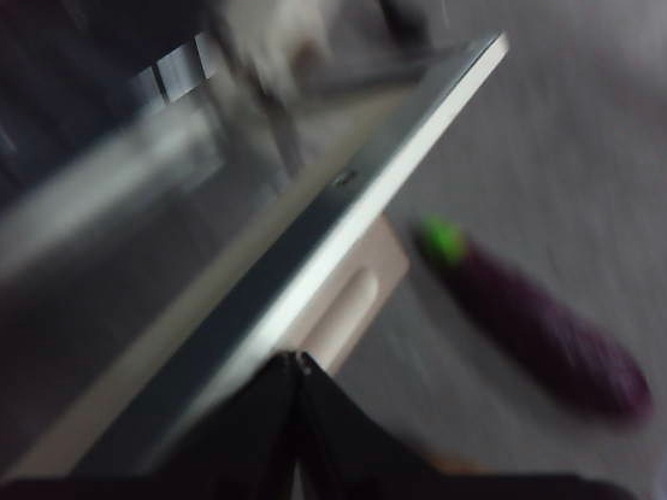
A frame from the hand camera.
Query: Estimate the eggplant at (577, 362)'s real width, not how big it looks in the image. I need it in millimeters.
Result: 44mm
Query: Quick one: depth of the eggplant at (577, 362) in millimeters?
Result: 311mm
